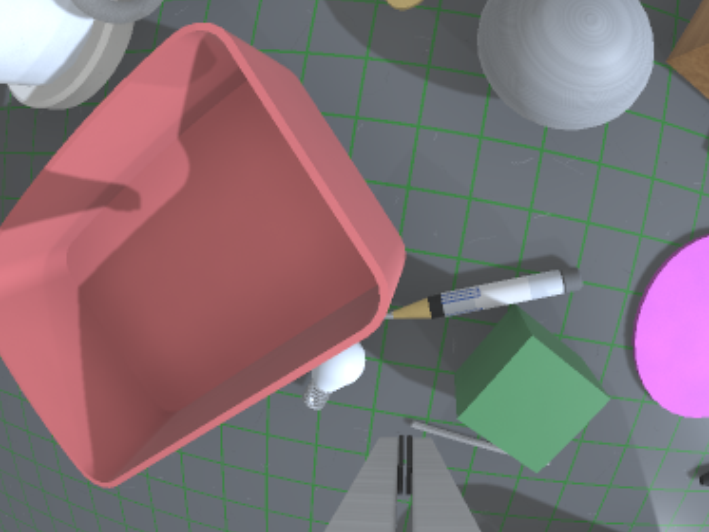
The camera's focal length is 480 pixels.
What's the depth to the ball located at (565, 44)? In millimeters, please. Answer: The camera sees the ball located at (565, 44) at a depth of 130mm.
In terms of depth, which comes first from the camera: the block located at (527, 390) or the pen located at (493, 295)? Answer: Between the block located at (527, 390) and the pen located at (493, 295), the one closer to the camera is the block.
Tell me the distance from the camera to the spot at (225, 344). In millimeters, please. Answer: The distance from the camera to the spot at (225, 344) comes out to 237mm.
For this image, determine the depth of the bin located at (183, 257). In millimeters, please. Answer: The image puts the bin located at (183, 257) at a depth of 232mm.
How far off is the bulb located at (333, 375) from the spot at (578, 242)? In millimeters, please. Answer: The 3D distance between the spot at (578, 242) and the bulb located at (333, 375) comes to 125mm.
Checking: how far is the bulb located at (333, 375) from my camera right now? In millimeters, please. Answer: Along the camera's viewing axis, the bulb located at (333, 375) is 207mm out.
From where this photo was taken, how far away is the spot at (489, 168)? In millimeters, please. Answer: The spot at (489, 168) has a depth from the camera of 203mm.
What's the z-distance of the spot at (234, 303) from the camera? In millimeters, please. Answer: Looking through the camera, the spot at (234, 303) is about 232mm away.
